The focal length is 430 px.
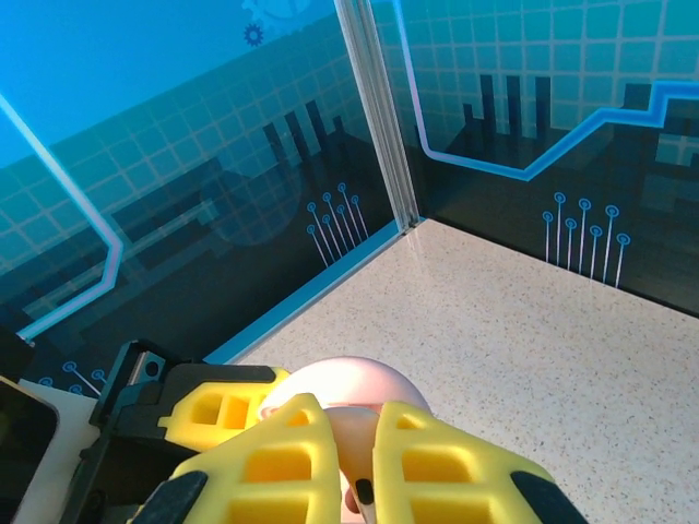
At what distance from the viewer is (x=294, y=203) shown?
0.776 metres

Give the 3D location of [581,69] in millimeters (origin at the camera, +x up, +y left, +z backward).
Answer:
(230, -269, -493)

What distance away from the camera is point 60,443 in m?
0.138

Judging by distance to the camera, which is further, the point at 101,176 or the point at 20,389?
the point at 101,176

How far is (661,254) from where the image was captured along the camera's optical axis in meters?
0.541

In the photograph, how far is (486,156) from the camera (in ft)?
2.235

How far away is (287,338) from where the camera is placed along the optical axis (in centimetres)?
73.3

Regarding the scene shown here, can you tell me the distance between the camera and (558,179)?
0.600m

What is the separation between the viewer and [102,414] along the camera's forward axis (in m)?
0.154

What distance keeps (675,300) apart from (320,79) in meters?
0.623

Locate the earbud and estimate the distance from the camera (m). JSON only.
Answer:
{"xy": [364, 493], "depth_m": 0.092}

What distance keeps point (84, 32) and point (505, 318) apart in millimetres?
673

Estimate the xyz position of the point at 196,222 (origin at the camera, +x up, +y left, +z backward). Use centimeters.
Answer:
(7.0, 24.7, -67.9)

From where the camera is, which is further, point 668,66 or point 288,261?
point 288,261

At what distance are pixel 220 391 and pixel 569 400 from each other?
49.8 centimetres

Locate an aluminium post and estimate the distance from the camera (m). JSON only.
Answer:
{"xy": [377, 109], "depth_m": 0.786}

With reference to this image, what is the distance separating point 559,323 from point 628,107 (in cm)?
28.8

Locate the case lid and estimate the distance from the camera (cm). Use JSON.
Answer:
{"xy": [344, 382], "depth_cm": 11.0}

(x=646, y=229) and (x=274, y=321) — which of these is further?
(x=274, y=321)

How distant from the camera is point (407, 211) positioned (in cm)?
91.8
